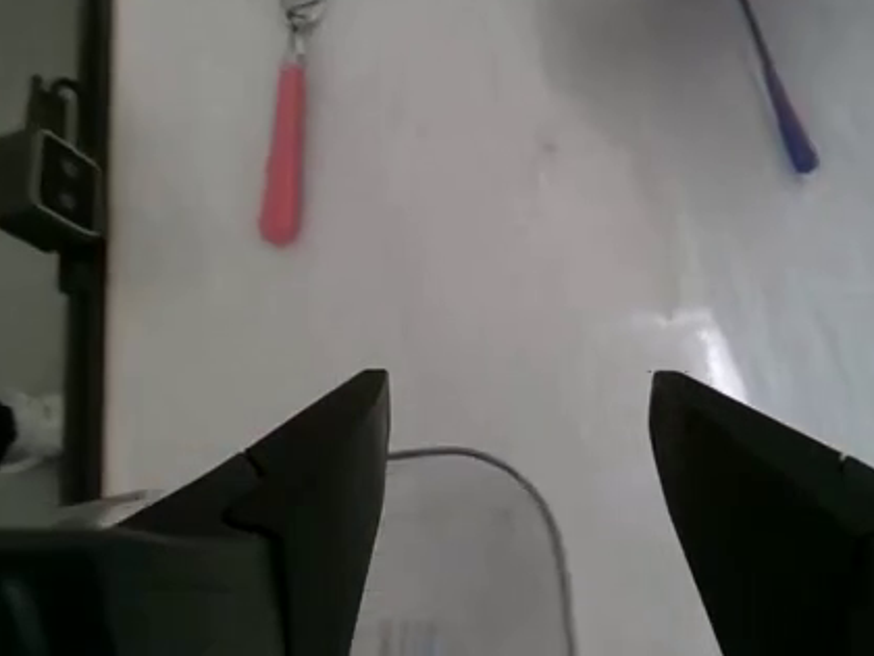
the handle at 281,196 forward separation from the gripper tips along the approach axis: 23.6 centimetres
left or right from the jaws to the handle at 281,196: Left
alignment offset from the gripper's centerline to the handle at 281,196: 10.0 centimetres to the left, 2.1 centimetres down
